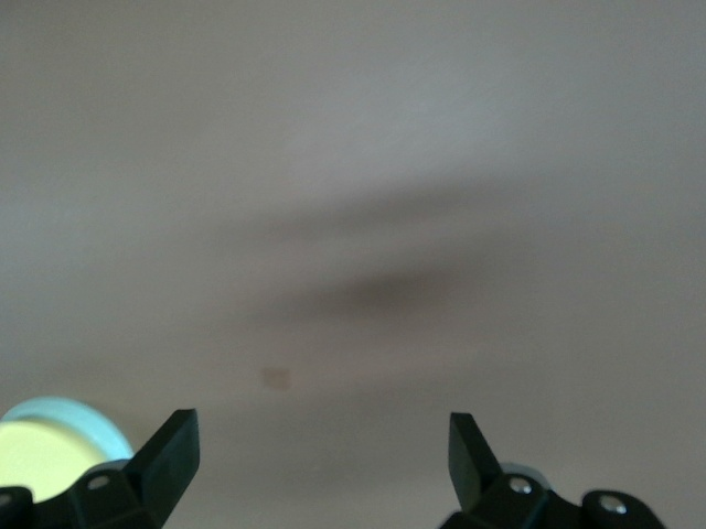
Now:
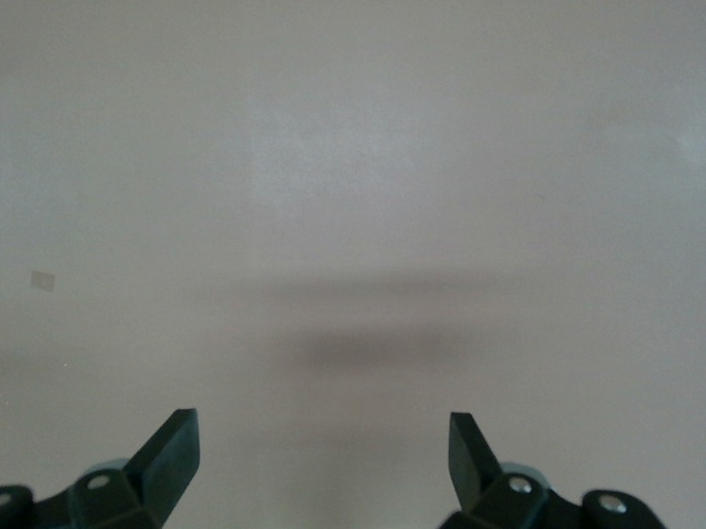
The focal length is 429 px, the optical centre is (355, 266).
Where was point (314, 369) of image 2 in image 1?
[648, 436]
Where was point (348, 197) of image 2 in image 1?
[686, 203]
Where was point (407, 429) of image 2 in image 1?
out of view
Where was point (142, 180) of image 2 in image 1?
[390, 231]
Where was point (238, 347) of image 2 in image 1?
[540, 422]
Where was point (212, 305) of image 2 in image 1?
[501, 375]
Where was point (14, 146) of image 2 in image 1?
[224, 218]
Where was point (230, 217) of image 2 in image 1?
[515, 260]
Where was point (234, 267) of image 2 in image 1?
[526, 323]
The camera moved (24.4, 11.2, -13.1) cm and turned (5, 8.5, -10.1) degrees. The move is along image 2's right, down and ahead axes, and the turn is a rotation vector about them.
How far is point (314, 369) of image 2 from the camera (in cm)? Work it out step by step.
In image 1: (648, 436)
Lens distortion: small
Corrected for the turn = (648, 436) rotated by (-5, -8.5, 10.1) degrees = (538, 507)
Shift in x = 538 - 314 = 224 px
Pixels from centre = 538 - 355 = 183 px
Depth = (focal length × move right - pixels from centre × move ahead) / shift = (429 × 24.4 - 183 × (-13.1)) / 224 = (10467.6 - (-2397.3)) / 224 = 12864.9 / 224 = 57.4 cm
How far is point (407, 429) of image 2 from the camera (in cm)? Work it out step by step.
In image 1: out of view, so can't triangulate
Estimated depth ≈ 57.9 cm
